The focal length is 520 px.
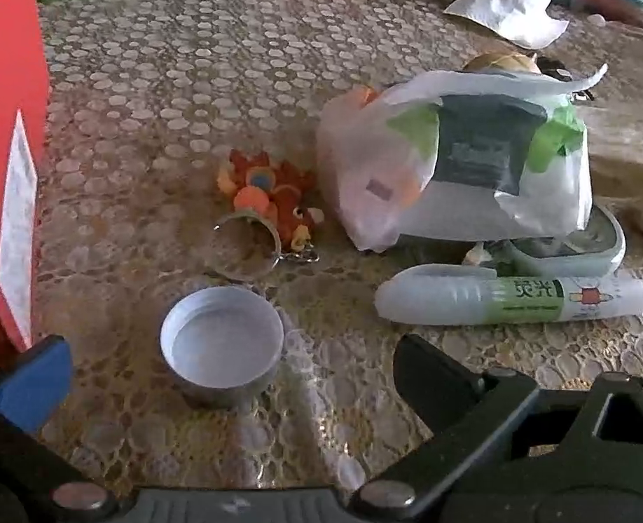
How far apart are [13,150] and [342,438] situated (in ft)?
0.516

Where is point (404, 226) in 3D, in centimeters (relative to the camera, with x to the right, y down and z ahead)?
(3.3, -1.3, 20.5)

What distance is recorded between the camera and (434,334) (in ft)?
0.649

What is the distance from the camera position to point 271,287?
201 mm

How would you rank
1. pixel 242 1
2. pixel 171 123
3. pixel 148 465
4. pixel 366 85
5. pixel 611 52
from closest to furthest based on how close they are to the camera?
pixel 148 465 < pixel 171 123 < pixel 366 85 < pixel 242 1 < pixel 611 52

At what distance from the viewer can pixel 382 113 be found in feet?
0.668

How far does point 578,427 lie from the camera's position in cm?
7.7

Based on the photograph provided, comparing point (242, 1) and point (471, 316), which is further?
point (242, 1)

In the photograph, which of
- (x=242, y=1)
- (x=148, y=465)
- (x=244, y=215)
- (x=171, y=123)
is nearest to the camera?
(x=148, y=465)

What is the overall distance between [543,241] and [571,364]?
5.6 cm

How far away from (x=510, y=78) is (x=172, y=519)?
19.3cm

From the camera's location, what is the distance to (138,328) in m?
0.179

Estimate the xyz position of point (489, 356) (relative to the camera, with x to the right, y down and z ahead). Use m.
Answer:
(0.066, 0.037, 0.195)

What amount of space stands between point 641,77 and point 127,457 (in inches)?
20.67

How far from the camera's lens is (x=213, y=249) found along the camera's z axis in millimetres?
209

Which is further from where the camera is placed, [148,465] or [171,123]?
[171,123]

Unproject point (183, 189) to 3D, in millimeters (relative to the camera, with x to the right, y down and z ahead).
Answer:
(-62, -32, 231)

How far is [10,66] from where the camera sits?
171 mm

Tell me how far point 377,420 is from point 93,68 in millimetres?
268

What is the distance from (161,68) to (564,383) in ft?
0.925

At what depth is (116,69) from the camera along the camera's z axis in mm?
297

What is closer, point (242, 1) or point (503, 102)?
point (503, 102)

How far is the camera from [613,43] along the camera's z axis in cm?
47.6
